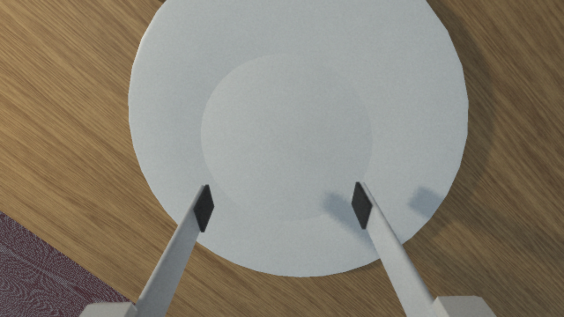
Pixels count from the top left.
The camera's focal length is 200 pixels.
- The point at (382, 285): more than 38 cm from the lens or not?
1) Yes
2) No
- 2) No
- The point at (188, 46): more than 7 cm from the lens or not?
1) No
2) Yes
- 2) Yes
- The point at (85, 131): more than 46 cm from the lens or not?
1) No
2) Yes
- 1) No
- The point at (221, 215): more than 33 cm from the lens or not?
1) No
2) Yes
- 1) No
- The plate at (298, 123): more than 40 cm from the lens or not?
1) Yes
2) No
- 2) No
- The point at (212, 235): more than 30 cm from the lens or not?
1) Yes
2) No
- 2) No
